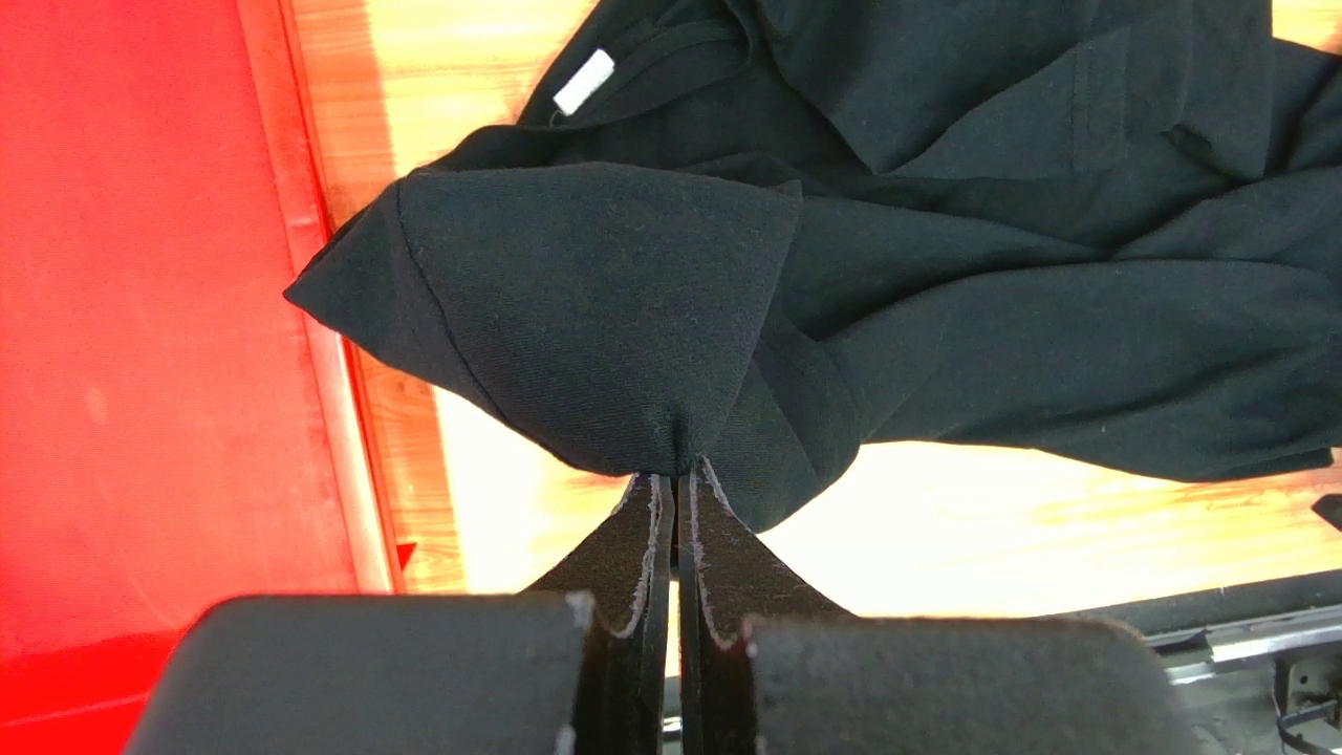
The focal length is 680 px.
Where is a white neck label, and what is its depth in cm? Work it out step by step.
Position in the image: (584, 82)
Opposite edges: (558, 109), (609, 56)
Span in the image = √((609 - 558)² + (109 - 56)²) = 74 px
Physical span ≈ 3.3 cm
Depth = focal length · physical span / span in the image = 680 · 3.3 / 74 = 30.3 cm
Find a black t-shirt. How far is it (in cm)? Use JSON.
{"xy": [977, 316], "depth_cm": 34.2}
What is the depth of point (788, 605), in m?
0.078
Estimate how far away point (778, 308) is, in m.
0.327
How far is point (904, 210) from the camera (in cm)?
33.4
